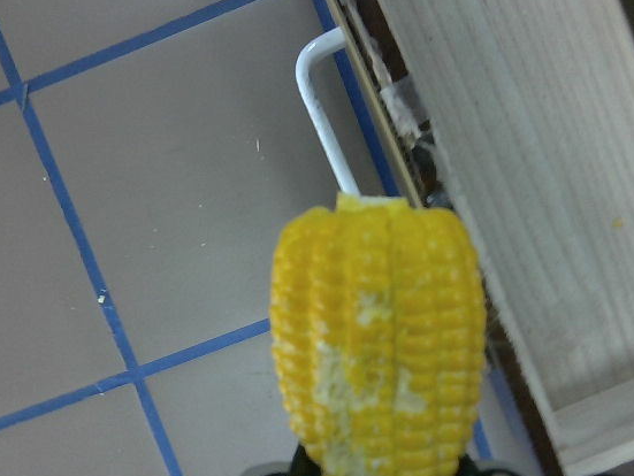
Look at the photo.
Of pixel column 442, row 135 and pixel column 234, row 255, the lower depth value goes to pixel column 442, row 135.
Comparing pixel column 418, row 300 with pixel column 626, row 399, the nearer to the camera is pixel column 418, row 300.
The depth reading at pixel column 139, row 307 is 42.9 cm.
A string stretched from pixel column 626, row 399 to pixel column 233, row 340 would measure 27.7 cm.
